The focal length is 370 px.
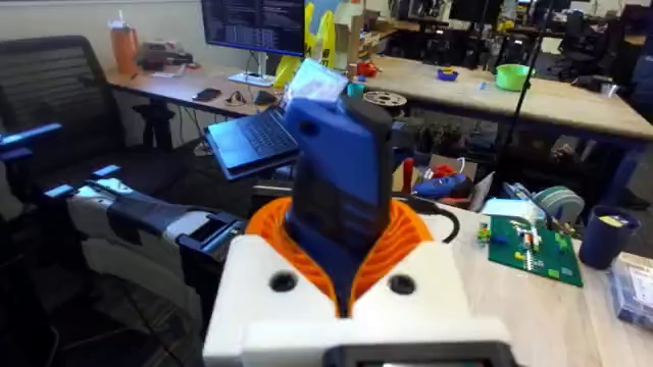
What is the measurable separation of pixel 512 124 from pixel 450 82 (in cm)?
58.7

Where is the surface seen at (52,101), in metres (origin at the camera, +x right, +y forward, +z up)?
(-1.278, 1.709, 0.352)

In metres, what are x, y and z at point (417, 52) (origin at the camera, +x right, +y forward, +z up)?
(1.005, 4.324, 1.457)

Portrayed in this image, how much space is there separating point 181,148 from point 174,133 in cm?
15.9

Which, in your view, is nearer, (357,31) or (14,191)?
(14,191)

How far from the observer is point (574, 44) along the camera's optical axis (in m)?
6.517

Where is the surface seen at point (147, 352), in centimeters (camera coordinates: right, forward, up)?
(-70.1, 142.2, -66.7)

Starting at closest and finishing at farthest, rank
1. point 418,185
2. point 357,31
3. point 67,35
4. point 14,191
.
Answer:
1. point 418,185
2. point 14,191
3. point 67,35
4. point 357,31

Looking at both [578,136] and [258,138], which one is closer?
[258,138]

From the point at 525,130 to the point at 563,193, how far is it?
1.544m

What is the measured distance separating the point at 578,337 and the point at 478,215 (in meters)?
0.318

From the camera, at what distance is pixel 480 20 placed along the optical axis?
4.533m

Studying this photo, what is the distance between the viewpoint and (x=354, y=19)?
7.643ft

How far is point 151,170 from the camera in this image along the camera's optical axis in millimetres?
1810

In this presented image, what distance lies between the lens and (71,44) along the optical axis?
5.816 feet

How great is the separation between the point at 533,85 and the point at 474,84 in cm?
41.8

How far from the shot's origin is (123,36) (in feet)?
6.460

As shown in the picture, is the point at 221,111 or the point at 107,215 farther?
the point at 221,111

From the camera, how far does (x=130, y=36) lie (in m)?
1.988

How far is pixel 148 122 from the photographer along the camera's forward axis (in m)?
2.058

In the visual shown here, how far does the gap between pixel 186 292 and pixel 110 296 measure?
154.1 cm

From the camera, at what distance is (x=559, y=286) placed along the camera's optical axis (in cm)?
65.5

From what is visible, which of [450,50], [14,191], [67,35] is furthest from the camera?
[450,50]
